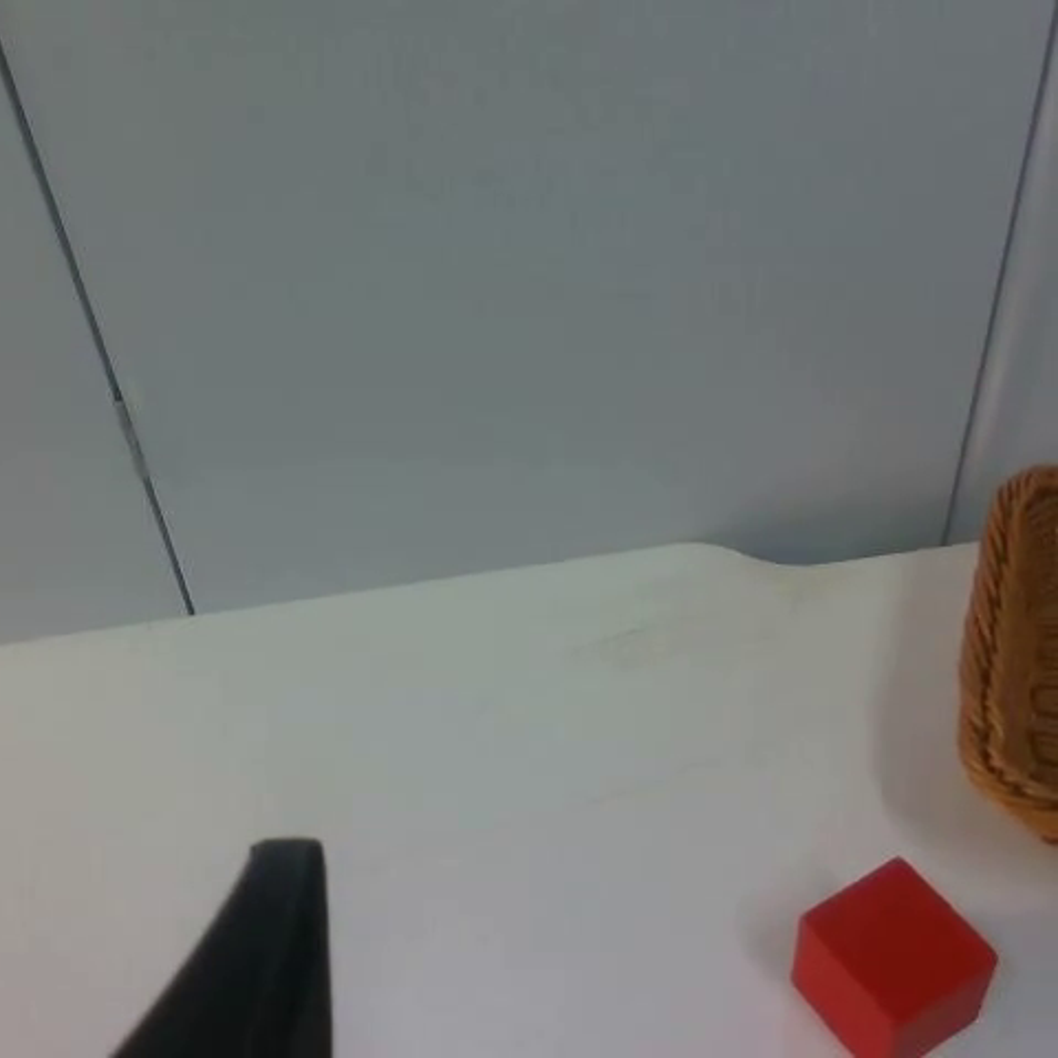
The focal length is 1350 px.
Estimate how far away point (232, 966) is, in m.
0.09
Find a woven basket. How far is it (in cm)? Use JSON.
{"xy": [1010, 622], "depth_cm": 57.3}
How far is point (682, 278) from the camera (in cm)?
58.6
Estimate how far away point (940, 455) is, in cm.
67.6
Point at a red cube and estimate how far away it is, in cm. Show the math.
Location: (893, 968)
Opposite edges: (825, 1019), (954, 913)
Size in the image = √((954 - 825)² + (1019 - 913)²) = 167 px
Actual size ≈ 6.1 cm
Distance from the camera = focal length · actual size / size in the image = 1350 · 6.1 / 167 = 49.3 cm
